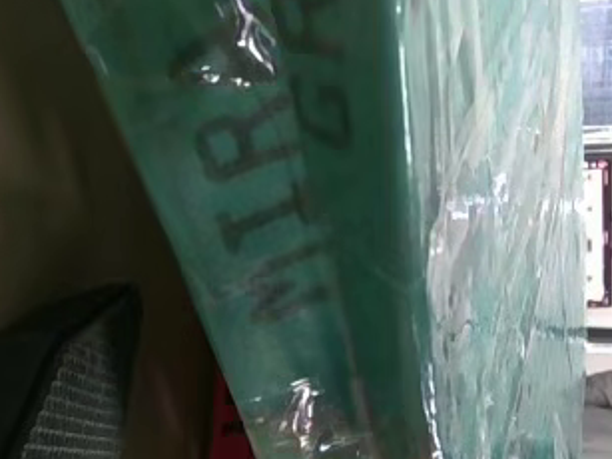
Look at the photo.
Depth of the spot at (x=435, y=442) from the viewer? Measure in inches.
3 in

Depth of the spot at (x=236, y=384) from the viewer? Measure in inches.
3 in

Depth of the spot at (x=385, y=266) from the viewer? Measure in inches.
3 in

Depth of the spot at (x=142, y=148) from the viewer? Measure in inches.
3 in

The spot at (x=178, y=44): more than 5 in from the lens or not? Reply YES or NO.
NO

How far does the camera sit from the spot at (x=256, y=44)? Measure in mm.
63 mm

